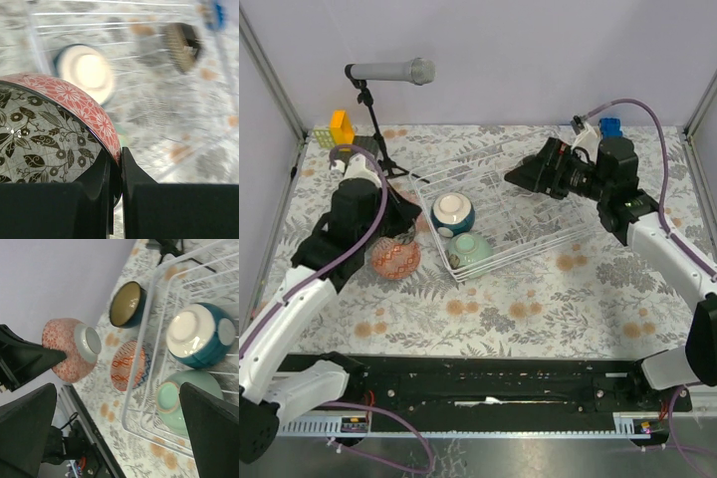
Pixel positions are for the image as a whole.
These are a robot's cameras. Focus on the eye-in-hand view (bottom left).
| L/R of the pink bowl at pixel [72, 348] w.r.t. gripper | left |
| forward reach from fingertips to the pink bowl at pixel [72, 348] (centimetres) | 14.1 |
